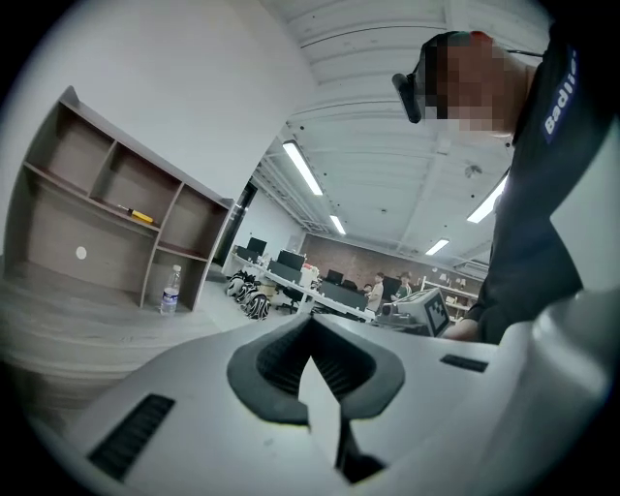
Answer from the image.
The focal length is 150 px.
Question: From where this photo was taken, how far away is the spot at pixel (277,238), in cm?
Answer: 435.9 cm.

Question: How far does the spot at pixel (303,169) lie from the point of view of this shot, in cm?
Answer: Roughly 197.0 cm from the viewpoint.

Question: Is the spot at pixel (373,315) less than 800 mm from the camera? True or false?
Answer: false

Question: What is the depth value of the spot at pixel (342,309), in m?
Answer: Depth: 2.115 m.

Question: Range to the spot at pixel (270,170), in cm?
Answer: Roughly 273.2 cm.

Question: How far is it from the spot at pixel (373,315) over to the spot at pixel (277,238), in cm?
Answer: My estimate is 330.1 cm.

